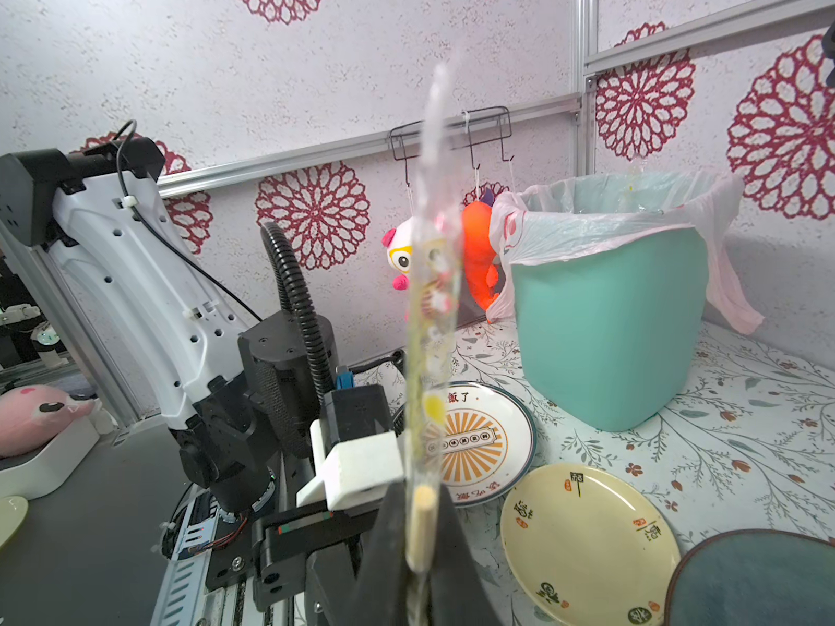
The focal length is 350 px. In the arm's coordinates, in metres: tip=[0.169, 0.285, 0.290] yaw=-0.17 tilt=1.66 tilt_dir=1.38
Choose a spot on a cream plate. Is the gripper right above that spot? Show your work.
Cream plate: at (587, 538)
Where the gripper would land: below the image
Error right in the image: about 0.114 m
Error up in the image: about 0.173 m
Image right, in the arm's axes = (cos(yaw), sin(yaw)) = (cos(-0.17), sin(-0.17)) = (0.986, -0.169)
Image up, in the arm's axes = (-sin(yaw), cos(yaw)) = (0.169, 0.986)
Move = error right * image right + error up * image up = 0.114 * (0.986, -0.169) + 0.173 * (0.169, 0.986) = (0.142, 0.151) m
New position = tip + move = (0.169, 0.285) + (0.142, 0.151) = (0.311, 0.436) m
Length of the move = sqrt(0.142^2 + 0.151^2) = 0.207 m
Lined up (within 0.02 m)? 0.207 >= 0.02, so no
